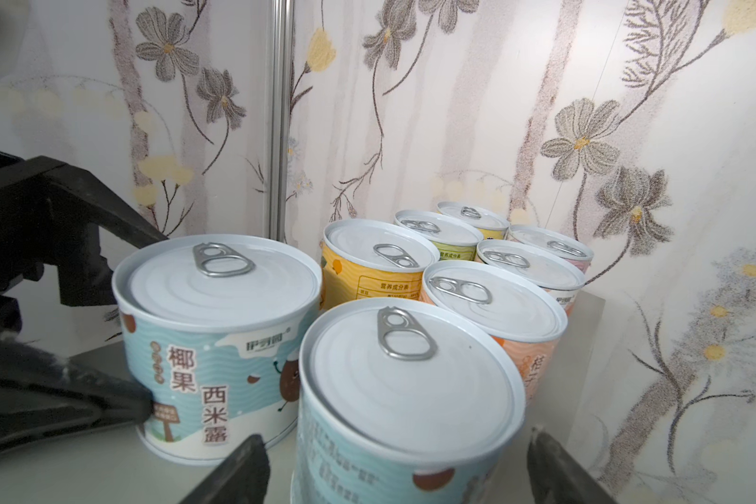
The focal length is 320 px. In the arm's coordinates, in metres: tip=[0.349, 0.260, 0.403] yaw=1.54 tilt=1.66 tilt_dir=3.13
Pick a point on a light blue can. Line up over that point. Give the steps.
Light blue can: pixel (412, 388)
Going straight down, the gripper lands at: (394, 454)
Error right in the image ≈ 0.003 m
Error up in the image ≈ 0.011 m
Image right, in the arm's axes = (cos(yaw), sin(yaw)) = (cos(1.54), sin(1.54)) = (0.031, 1.000)
Image up, in the arm's axes = (-sin(yaw), cos(yaw)) = (-1.000, 0.031)
Move = error right × image right + error up × image up = 0.003 × (0.031, 1.000) + 0.011 × (-1.000, 0.031) = (-0.011, 0.003) m
New position = tip + move = (0.349, 0.260) + (-0.011, 0.003) = (0.338, 0.263) m
Length of the move = √((-0.011)² + 0.003²) = 0.011 m
Lined up to begin with (within 0.02 m)? 0.011 < 0.02, so yes
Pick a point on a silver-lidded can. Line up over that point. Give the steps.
Silver-lidded can: pixel (519, 258)
Going straight down, the gripper lands at: (394, 454)
Error right in the image ≈ 0.089 m
Error up in the image ≈ 0.153 m
Image right, in the arm's axes = (cos(yaw), sin(yaw)) = (cos(1.54), sin(1.54)) = (0.031, 1.000)
Image up, in the arm's axes = (-sin(yaw), cos(yaw)) = (-1.000, 0.031)
Move = error right × image right + error up × image up = 0.089 × (0.031, 1.000) + 0.153 × (-1.000, 0.031) = (-0.150, 0.094) m
New position = tip + move = (0.349, 0.260) + (-0.150, 0.094) = (0.199, 0.354) m
Length of the move = √((-0.150)² + 0.094²) = 0.177 m
Lined up to begin with (within 0.02 m)? 0.177 ≥ 0.02, so no
